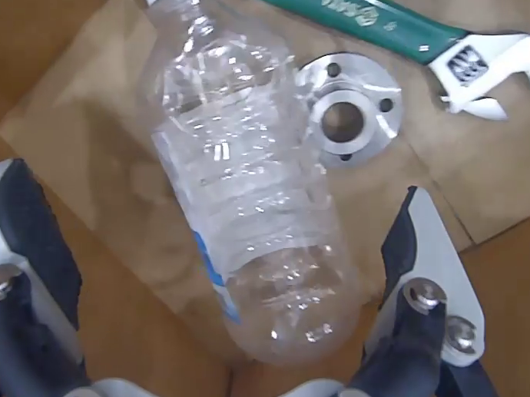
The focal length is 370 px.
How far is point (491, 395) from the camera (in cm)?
7.4
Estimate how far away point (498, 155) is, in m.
0.177
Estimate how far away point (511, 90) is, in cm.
16.5
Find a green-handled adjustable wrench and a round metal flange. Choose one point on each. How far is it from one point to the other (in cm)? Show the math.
Green-handled adjustable wrench: at (468, 62), depth ~ 15.8 cm
Round metal flange: at (352, 96), depth ~ 17.0 cm
Offset in the image plane ~ 5.0 cm
Depth offset = 17.0 - 15.8 = 1.2 cm
Total distance = sqrt(offset in the image plane**2 + depth offset**2) = sqrt(5.0**2 + 1.2**2) = 5.1 cm
